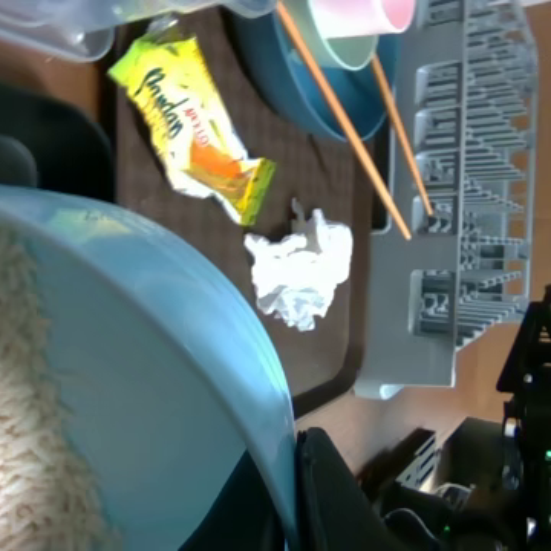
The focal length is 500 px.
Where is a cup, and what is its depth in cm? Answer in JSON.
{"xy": [337, 52], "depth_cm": 34.8}
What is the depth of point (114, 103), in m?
0.244
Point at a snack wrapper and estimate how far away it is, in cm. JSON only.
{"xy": [161, 74], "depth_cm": 24.9}
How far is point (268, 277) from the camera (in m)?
0.357
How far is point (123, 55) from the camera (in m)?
0.230
